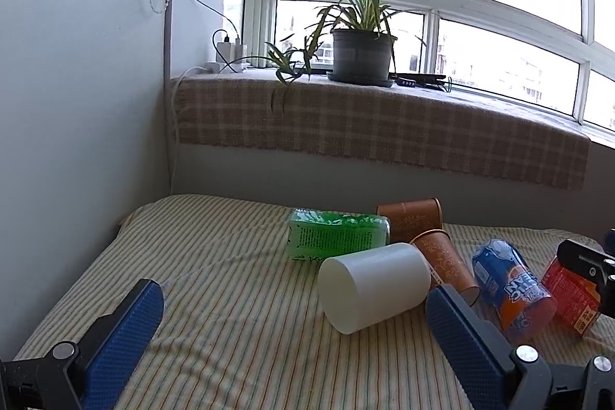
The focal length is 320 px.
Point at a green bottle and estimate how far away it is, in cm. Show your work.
Pixel: (337, 232)
Edges: (288, 233), (388, 241)
Size in the image = sqrt((388 - 288)^2 + (241 - 233)^2) = 100 px
True size: about 11.4 cm
Depth = focal length * true size / size in the image = 320 * 11.4 / 100 = 36.5 cm
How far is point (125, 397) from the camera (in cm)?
18.8
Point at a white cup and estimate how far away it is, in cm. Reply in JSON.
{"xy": [374, 286], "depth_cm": 25.6}
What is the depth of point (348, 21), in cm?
59.9
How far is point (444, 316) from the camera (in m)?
0.089
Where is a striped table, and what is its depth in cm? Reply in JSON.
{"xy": [239, 374], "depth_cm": 23.1}
